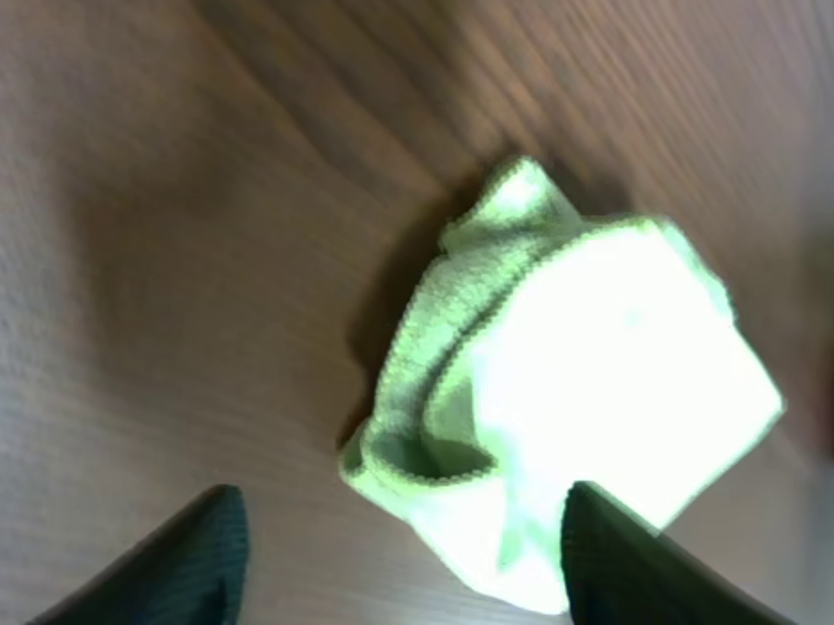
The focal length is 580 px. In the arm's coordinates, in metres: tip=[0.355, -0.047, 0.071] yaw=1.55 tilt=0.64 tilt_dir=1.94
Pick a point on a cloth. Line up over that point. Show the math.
Cloth: at (576, 403)
Where the gripper would land: (221, 367)
Offset right in the image ≈ 0.102 m
Offset up in the image ≈ -0.019 m
Image right, in the arm's axes = (cos(yaw), sin(yaw)) = (cos(1.55), sin(1.55)) = (0.021, 1.000)
Image up, in the arm's axes = (-sin(yaw), cos(yaw)) = (-1.000, 0.021)
Move = offset right · image right + offset up · image up = 0.102 · (0.021, 1.000) + (-0.019) · (-1.000, 0.021) = (0.021, 0.102) m
Target = tip + move = (0.355, -0.047) + (0.021, 0.102) = (0.376, 0.055) m
Distance to move = √(0.021² + 0.102²) = 0.104 m
Already lined up (within 0.02 m)? 0.104 ≥ 0.02, so no
